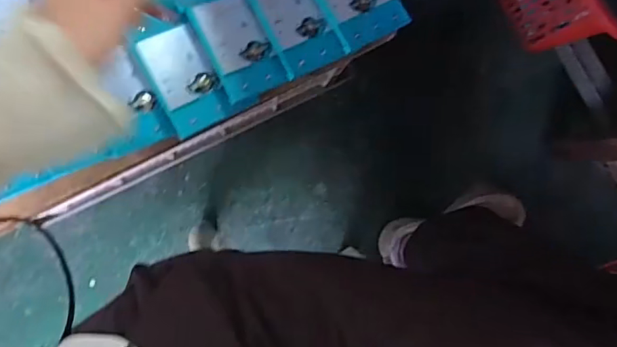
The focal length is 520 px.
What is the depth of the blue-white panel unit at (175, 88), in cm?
54.0
